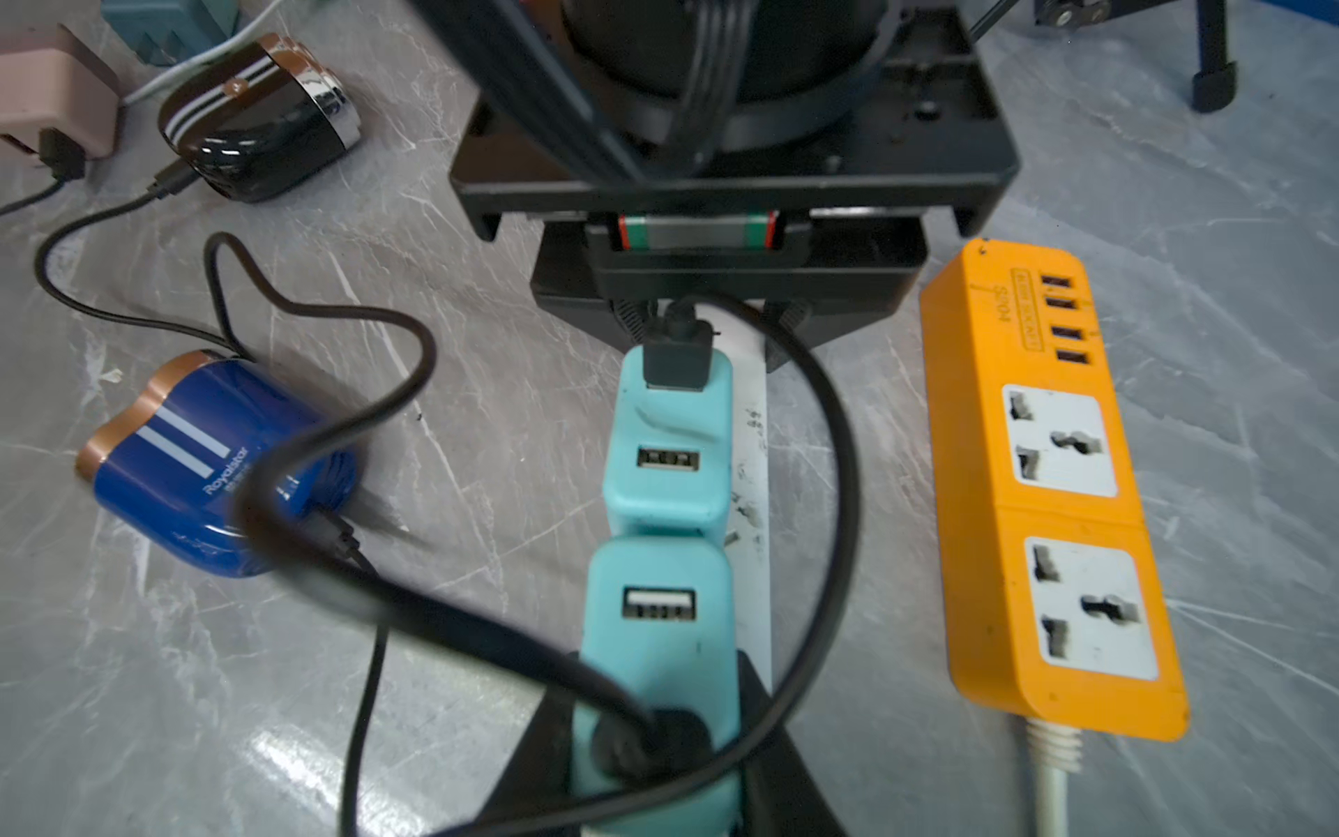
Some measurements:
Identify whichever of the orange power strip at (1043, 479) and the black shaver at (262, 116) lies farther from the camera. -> The black shaver
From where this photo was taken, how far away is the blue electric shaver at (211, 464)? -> About 14.7 centimetres
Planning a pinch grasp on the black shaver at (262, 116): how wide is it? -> About 6.9 centimetres
